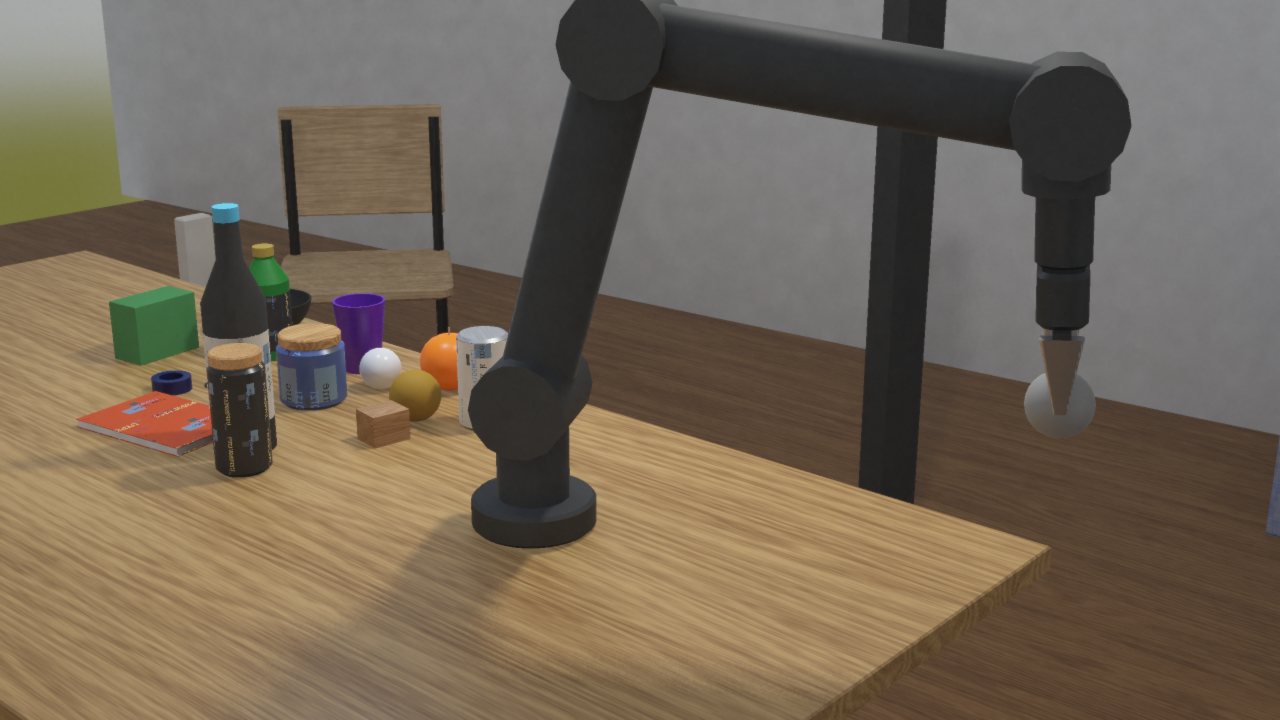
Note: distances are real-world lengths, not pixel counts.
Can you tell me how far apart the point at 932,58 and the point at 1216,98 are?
111.87 inches

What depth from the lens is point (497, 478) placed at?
5.202 ft

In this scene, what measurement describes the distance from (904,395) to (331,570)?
1.863 meters

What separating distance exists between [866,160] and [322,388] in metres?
2.892

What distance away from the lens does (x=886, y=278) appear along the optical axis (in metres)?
3.020

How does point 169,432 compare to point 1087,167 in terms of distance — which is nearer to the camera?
point 1087,167

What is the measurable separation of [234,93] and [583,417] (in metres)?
4.773

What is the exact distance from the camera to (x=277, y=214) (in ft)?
20.600

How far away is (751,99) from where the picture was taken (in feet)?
4.579

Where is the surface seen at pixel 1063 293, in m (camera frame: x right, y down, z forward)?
(0.389, -0.061, 1.364)

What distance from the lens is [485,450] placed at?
1818 millimetres

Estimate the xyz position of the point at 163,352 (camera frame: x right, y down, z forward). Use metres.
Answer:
(-0.691, -0.011, 2.153)

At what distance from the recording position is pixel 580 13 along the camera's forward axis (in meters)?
1.376

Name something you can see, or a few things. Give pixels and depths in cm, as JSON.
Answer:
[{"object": "ball", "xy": [416, 394], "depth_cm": 187.5}, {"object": "jar", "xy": [239, 410], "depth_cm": 170.3}]

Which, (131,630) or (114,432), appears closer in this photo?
(131,630)

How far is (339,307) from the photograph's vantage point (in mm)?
2057

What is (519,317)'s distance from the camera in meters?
1.514
